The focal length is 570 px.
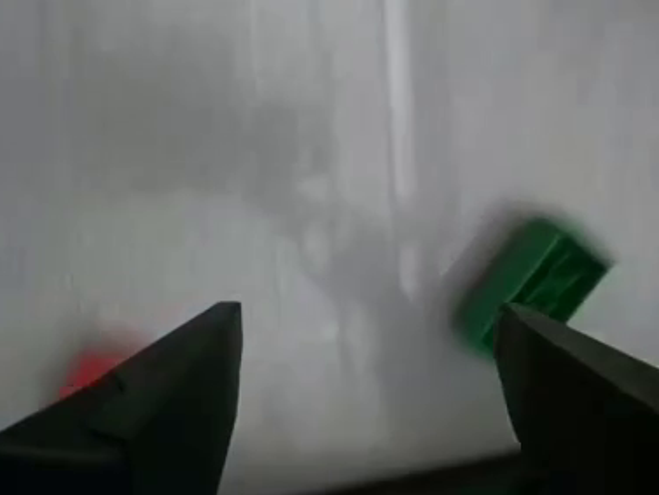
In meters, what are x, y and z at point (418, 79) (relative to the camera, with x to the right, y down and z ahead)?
(0.034, -0.065, 0.217)

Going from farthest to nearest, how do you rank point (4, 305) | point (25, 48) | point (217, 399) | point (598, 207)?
point (598, 207)
point (4, 305)
point (25, 48)
point (217, 399)

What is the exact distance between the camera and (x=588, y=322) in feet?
0.891

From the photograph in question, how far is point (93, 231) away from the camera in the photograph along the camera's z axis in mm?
208

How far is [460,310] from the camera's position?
254 mm

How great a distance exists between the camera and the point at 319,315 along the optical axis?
23.9 centimetres

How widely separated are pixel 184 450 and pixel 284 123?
155mm

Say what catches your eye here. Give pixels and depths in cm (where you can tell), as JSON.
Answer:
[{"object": "green block", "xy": [532, 282], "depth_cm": 24.1}, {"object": "blurred red block", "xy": [98, 369]}]

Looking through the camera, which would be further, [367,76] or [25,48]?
[367,76]

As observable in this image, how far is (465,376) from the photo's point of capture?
26.5cm

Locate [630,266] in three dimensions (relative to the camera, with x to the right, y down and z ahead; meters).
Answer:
(0.141, 0.009, 0.267)

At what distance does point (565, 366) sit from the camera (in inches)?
3.39

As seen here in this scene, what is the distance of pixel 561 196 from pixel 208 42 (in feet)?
0.526

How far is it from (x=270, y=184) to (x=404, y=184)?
0.054 metres

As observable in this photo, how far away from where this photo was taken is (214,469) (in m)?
0.087

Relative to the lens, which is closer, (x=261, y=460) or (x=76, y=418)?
(x=76, y=418)

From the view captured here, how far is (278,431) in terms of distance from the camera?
252 mm

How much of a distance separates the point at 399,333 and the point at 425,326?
0.48 inches
